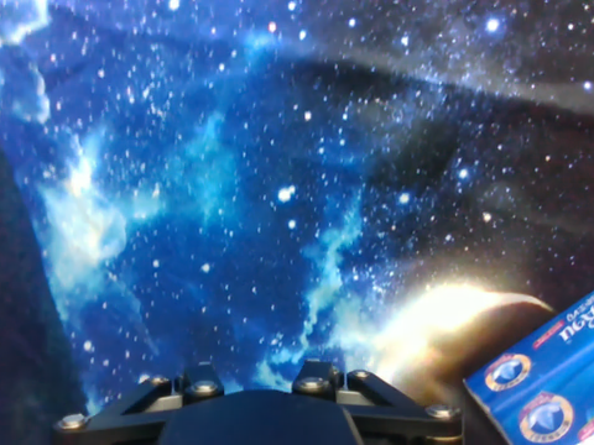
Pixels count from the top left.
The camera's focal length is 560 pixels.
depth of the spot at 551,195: 13.4 in
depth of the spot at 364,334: 13.8 in
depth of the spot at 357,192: 13.0 in
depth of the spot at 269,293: 13.4 in
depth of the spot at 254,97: 12.4 in
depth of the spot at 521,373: 13.2 in
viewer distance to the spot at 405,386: 14.1 in
